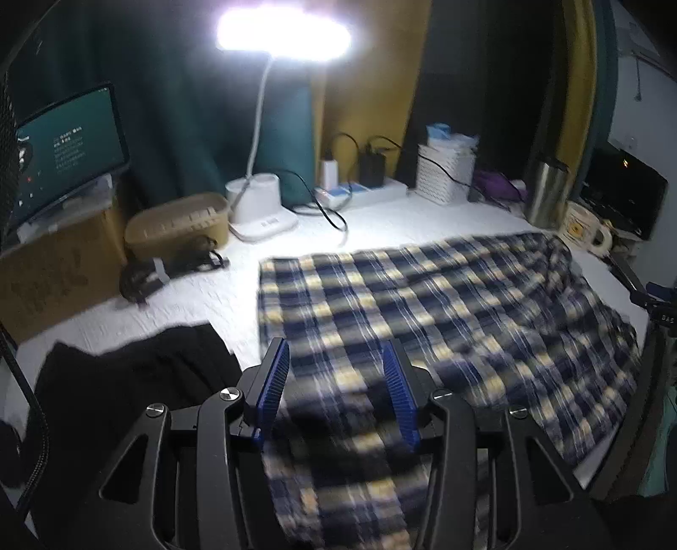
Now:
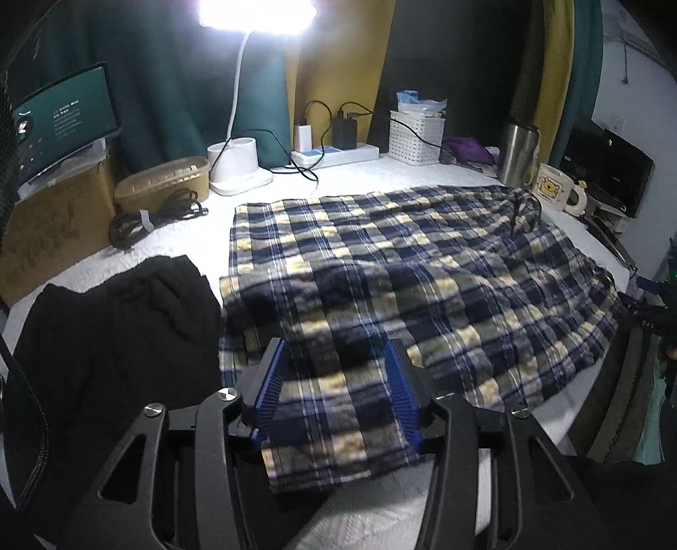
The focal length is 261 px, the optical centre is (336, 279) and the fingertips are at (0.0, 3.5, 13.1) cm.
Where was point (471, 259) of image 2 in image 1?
[512, 339]
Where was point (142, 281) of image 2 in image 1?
[164, 360]
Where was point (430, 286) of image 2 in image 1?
[479, 389]
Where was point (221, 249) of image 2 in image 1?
[248, 318]
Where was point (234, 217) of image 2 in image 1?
[260, 276]
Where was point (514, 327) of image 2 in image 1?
[549, 418]
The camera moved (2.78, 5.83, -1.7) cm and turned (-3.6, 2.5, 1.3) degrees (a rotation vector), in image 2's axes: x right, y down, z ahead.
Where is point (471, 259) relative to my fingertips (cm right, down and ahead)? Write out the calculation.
Same point in image 1: (512, 339)
Lens distortion: too large to triangulate
Depth by eye ≈ 22.3 cm
Right of the camera ≈ 12.9 cm
Down from the camera ≈ -1.9 cm
Offset = (right, down, depth) − fingertips = (12.9, -1.9, 22.3) − (0.0, 3.5, 13.1) = (12.9, -5.4, 9.2) cm
If I closed now, would that point be between the fingertips? no
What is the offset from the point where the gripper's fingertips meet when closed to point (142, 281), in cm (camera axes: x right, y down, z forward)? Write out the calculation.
Same point in image 1: (164, 360)
Lens distortion: too large to triangulate
Depth by eye ≈ 18.9 cm
Right of the camera ≈ -17.6 cm
Down from the camera ≈ 0.2 cm
Offset = (right, down, depth) − fingertips = (-17.6, 0.2, 18.9) − (0.0, 3.5, 13.1) = (-17.6, -3.3, 5.8) cm
If I closed now, would that point be between the fingertips? no
